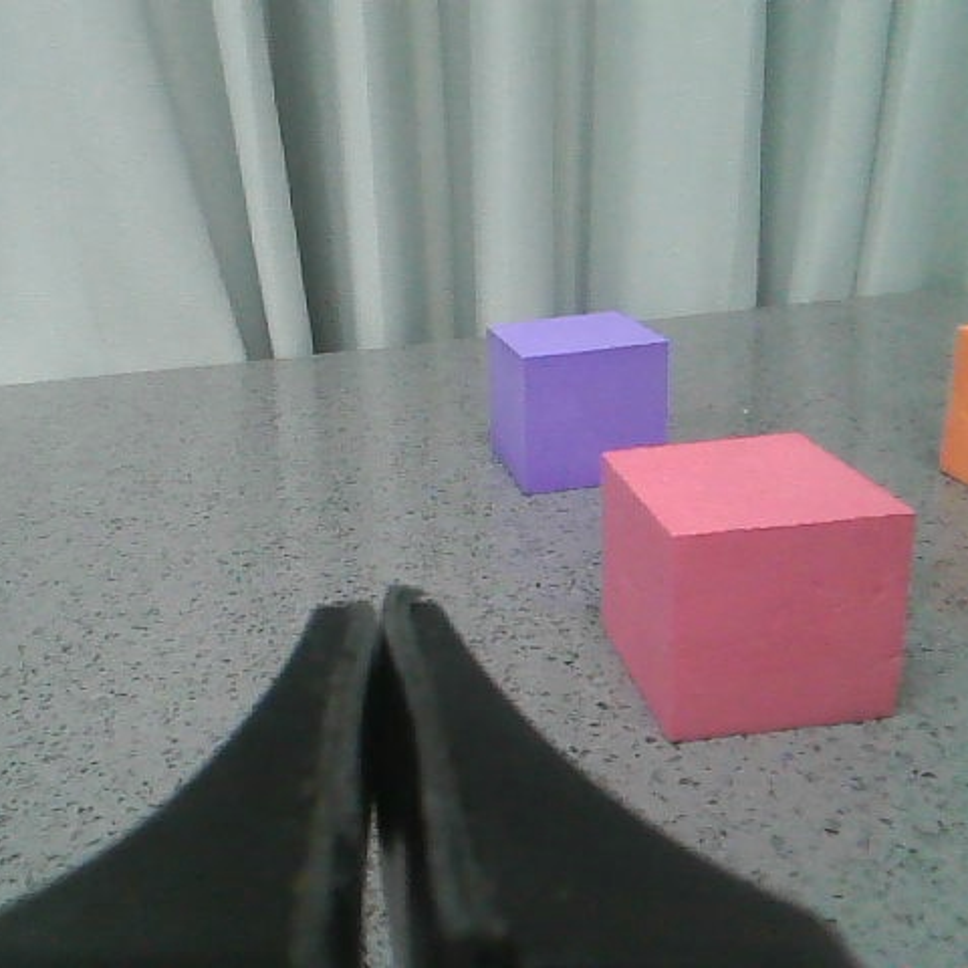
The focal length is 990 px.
With a depth crop keeping only points farther than some threshold, which of the pinkish-red cube near <757, 555> or the purple cube near <577, 382> could be kept while the other is removed?
the purple cube
If the image is cropped to the columns between its right edge and the purple cube near <577, 382>'s center, is the pinkish-red cube near <757, 555>'s center inside the crop?
yes
If I exchange the positions of the purple cube near <577, 382> and the pinkish-red cube near <757, 555>, which way does the purple cube near <577, 382> travel in this photo, left or right?
right
If the image is read out row by row starting from the top, is the pinkish-red cube near <757, 555> reached before the purple cube near <577, 382>?
no
If paint floods the photo upward from the bottom, does the pinkish-red cube near <757, 555> stay clear of it longer than the purple cube near <577, 382>?
no
Suppose a radar at the camera lens pinged once. Would the echo off the purple cube near <577, 382> arrive after the echo off the pinkish-red cube near <757, 555>?
yes
